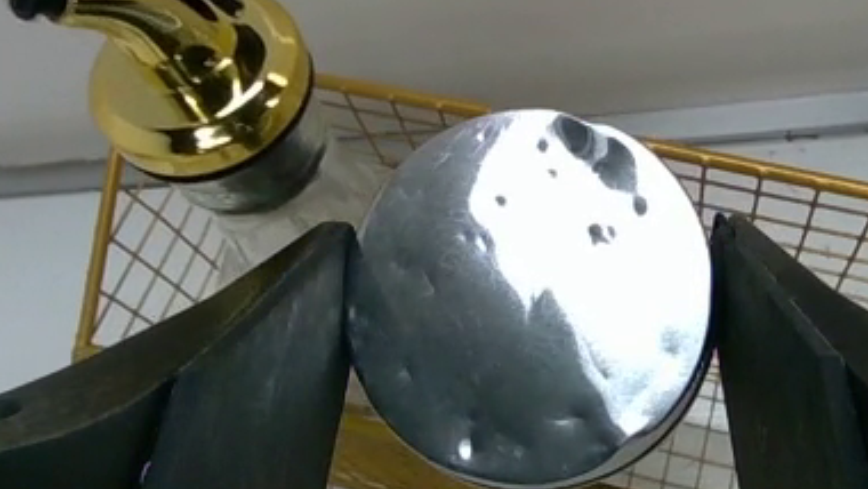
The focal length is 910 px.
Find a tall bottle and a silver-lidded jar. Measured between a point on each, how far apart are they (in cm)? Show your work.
Tall bottle: pixel (202, 87), depth ≈ 14.2 cm
Silver-lidded jar: pixel (531, 282), depth ≈ 12.4 cm
Offset in the image plane ≈ 5.9 cm
Depth offset = 14.2 − 12.4 = 1.8 cm
Straight-line distance = √(offset in the image plane² + depth offset²) = √(5.9² + 1.8²) = 6.2 cm
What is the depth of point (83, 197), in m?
0.51
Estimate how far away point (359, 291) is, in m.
0.13
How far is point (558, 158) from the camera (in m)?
0.13
